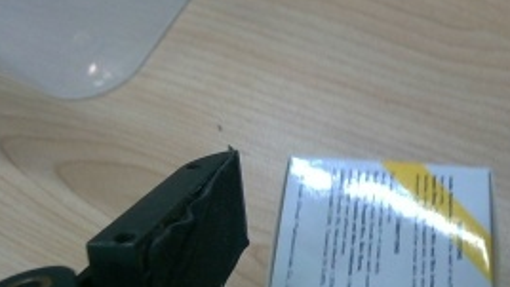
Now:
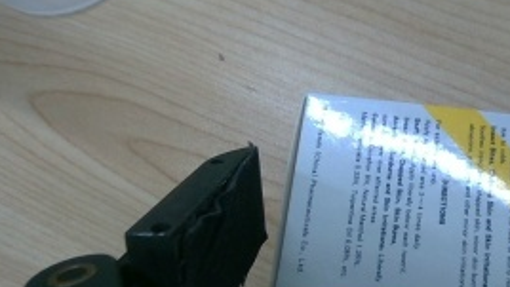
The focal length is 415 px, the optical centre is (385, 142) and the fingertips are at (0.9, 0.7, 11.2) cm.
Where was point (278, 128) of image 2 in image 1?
[268, 185]
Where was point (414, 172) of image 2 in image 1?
[374, 213]
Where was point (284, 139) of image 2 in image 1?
[272, 194]
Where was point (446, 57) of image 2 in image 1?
[407, 121]
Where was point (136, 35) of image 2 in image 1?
[147, 112]
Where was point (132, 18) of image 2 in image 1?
[144, 97]
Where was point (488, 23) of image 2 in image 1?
[440, 92]
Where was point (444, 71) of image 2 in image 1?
[405, 132]
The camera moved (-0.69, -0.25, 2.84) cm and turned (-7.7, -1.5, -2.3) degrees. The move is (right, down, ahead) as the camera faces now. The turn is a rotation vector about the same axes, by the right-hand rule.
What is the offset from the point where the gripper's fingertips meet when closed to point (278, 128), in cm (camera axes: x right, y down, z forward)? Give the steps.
Match in image 1: (268, 185)
Lens distortion: small
With the camera's turn undone = (268, 185) rotated by (7.7, 1.5, 2.3) degrees = (280, 125)
Shift in y = 125 - 128 = -3 px, too small to triangulate
Depth by eye ≈ 14.0 cm
Right of the camera = (x - centre x) * depth / focal length = (278 - 385) * 14.0 / 415 = -3.6 cm
Down from the camera = (y - centre y) * depth / focal length = (128 - 142) * 14.0 / 415 = -0.5 cm
Offset = (right, down, depth) - fingertips = (-3.6, -0.5, 14.0) - (0.9, 0.7, 11.2) = (-4.5, -1.2, 2.8) cm
Between the fingers? no
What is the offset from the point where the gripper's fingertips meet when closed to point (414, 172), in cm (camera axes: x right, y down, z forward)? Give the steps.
Match in image 1: (374, 213)
Lens distortion: small
With the camera's turn undone = (374, 213) rotated by (7.7, 1.5, 2.3) degrees = (383, 156)
Shift in x = 383 - 414 = -31 px
Pixels from centre = 383 - 385 = -2 px
Depth = (focal length * move right - pixels from centre * move ahead) / shift = (415 * (-0.69) - (-2) * 2.84) / (-31) = (-286.35 - (-5.68)) / (-31) = -280.67 / (-31) = 9.1 cm
Right of the camera = (x - centre x) * depth / focal length = (414 - 385) * 9.1 / 415 = 0.6 cm
Down from the camera = (y - centre y) * depth / focal length = (172 - 142) * 9.1 / 415 = 0.7 cm
Offset = (right, down, depth) - fingertips = (0.6, 0.7, 9.1) - (0.9, 0.7, 11.2) = (-0.3, 0.0, -2.1) cm
Between the fingers? yes
